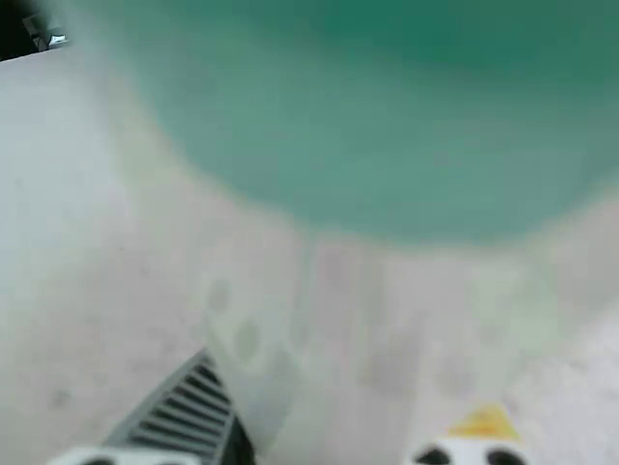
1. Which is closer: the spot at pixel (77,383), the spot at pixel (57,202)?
the spot at pixel (77,383)
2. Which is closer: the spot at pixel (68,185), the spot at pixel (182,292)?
the spot at pixel (182,292)
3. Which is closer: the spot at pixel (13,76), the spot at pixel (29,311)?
the spot at pixel (29,311)
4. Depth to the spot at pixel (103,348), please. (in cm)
21.2 centimetres
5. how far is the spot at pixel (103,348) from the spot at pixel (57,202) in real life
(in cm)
10.5 centimetres
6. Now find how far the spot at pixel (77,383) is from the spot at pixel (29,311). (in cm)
5.1 centimetres
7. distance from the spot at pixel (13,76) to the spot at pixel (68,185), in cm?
13.7 centimetres
